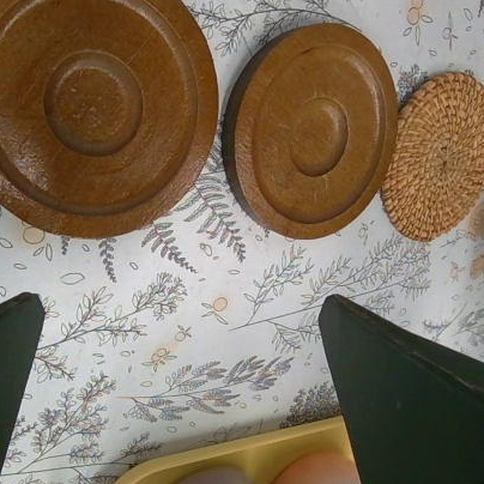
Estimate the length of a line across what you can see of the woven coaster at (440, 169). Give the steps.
Actual size ≈ 10.6 cm
Edges: (421, 239), (461, 73)
Size in pixels = sqrt((461 - 421)^2 + (239 - 73)^2) = 171 px
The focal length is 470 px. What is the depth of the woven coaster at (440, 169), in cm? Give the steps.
Distance from the camera = focal length * actual size / size in pixels = 470 * 10.6 / 171 = 29.1 cm
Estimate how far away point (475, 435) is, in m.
0.07
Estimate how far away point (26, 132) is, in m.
0.18
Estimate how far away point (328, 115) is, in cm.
24.5
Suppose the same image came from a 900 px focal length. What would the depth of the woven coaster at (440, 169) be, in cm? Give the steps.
Distance from the camera = focal length * actual size / size in pixels = 900 * 10.6 / 171 = 55.8 cm
